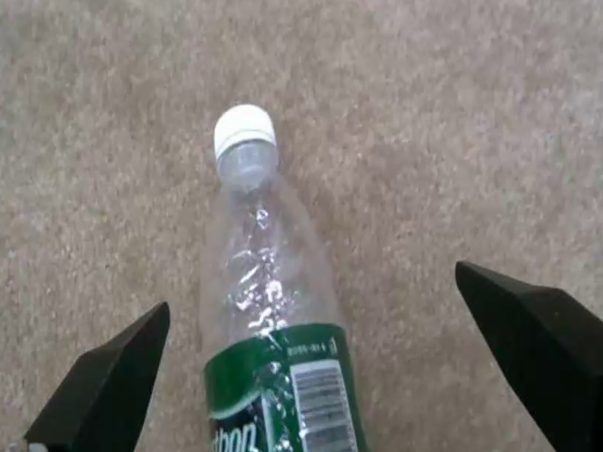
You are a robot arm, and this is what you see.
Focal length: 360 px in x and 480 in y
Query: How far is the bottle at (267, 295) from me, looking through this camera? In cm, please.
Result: about 13.6 cm
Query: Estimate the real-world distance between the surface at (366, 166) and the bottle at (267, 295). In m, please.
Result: about 0.093 m
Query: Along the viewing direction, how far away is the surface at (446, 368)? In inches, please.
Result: about 6.8 in
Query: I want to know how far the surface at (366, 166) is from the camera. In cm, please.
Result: about 20.2 cm
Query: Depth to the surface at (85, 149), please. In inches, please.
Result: about 7.6 in
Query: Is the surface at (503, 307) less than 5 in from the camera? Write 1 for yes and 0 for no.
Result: 1
